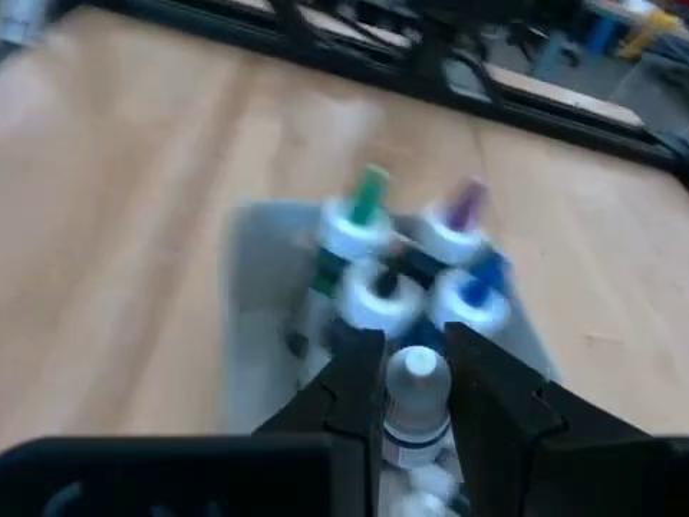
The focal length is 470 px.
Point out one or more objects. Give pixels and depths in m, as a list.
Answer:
- upright white-capped bottle (416, 395): 0.091 m

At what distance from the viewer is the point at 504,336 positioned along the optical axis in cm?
22.1

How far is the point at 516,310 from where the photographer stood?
0.216 metres

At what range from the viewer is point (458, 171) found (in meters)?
0.443

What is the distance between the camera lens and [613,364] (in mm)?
317

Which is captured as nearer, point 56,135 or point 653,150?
point 56,135

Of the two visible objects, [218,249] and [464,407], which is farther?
[218,249]

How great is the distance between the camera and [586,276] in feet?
1.244

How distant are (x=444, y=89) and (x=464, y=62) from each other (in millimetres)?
37

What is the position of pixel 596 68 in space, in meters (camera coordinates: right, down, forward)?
(1.923, -1.452, 3.429)

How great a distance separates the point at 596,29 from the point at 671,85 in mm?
879

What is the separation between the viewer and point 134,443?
0.118 feet

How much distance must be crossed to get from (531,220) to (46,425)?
1.257 ft

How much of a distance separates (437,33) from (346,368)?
0.497 m

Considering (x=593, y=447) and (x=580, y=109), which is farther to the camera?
(x=580, y=109)

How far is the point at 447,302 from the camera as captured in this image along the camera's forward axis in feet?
0.598

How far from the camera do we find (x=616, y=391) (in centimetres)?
30.0

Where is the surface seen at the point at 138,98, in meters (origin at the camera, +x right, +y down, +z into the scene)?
(-0.170, -0.133, 0.392)
